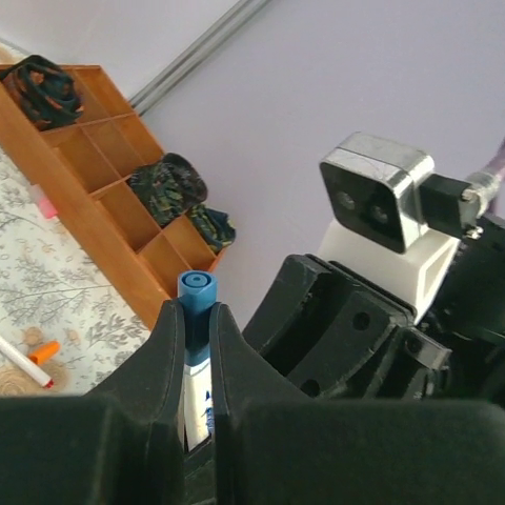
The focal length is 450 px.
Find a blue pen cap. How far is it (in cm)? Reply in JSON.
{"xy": [196, 283], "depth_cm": 13.9}
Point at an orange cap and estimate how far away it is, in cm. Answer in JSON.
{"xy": [47, 349], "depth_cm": 39.6}
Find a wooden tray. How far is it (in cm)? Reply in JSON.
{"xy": [78, 158], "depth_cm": 57.2}
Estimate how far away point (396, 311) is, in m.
0.18
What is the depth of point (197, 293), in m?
0.14
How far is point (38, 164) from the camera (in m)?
0.49
